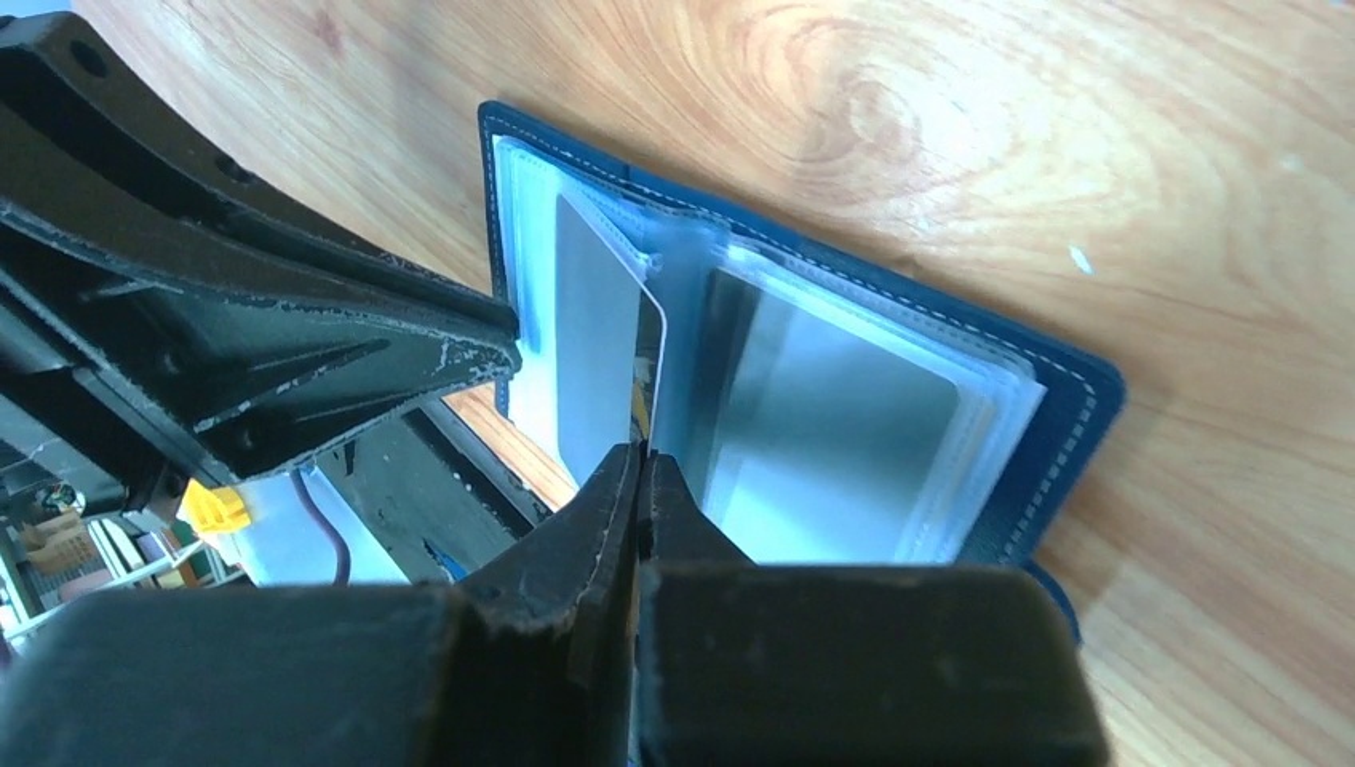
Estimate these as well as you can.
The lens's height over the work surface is 114 millimetres.
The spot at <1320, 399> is 0 millimetres above the work surface.
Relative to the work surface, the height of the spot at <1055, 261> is 0 millimetres.
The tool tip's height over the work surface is 26 millimetres.
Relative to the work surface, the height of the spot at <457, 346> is 29 millimetres.
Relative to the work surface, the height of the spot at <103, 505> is 109 millimetres.
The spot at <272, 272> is 64 millimetres above the work surface.
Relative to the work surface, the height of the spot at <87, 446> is 107 millimetres.
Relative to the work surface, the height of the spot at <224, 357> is 75 millimetres.
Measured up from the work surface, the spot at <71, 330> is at 101 millimetres.
